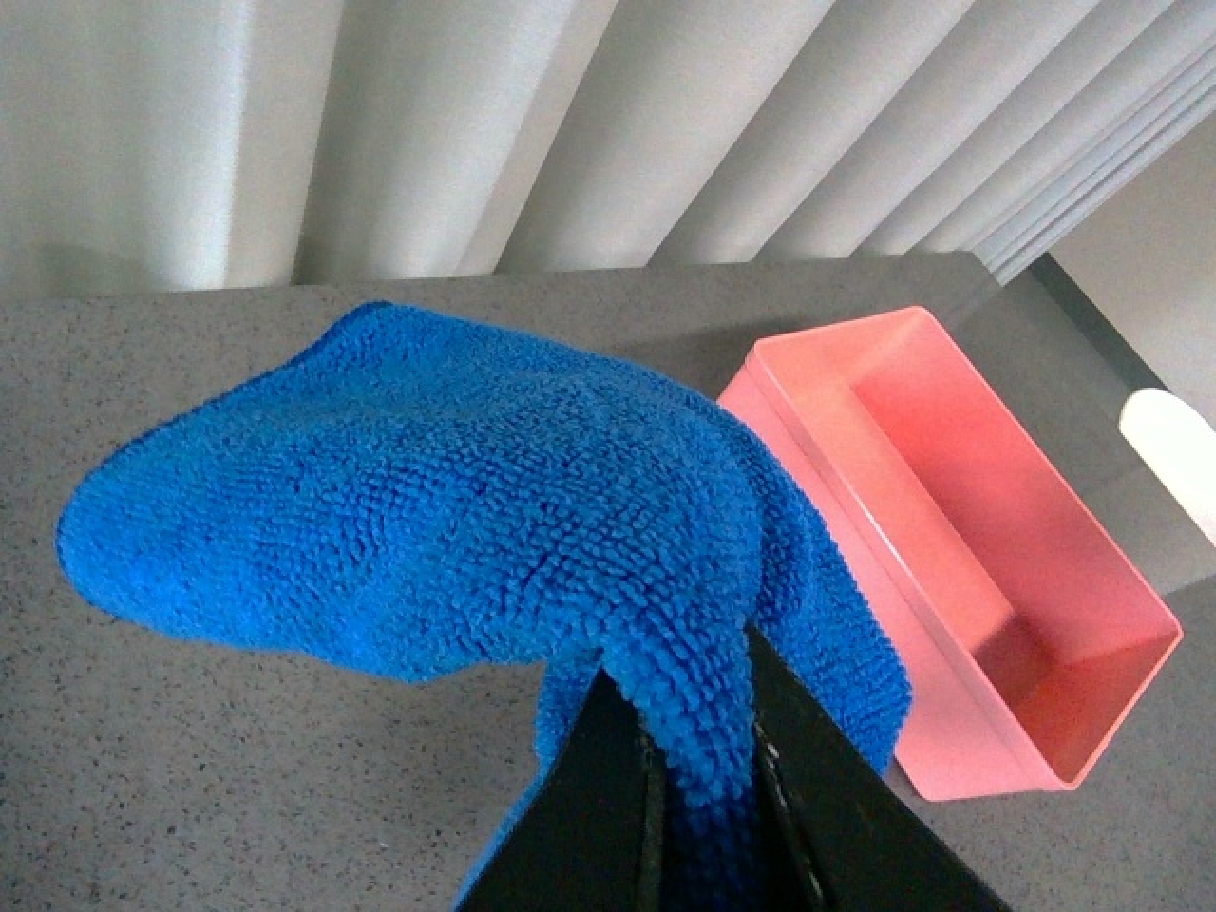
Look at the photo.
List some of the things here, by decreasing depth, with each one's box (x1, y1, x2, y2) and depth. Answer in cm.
1. pink plastic bin: [720, 308, 1182, 800], 58.8 cm
2. white curtain: [0, 0, 1216, 300], 39.1 cm

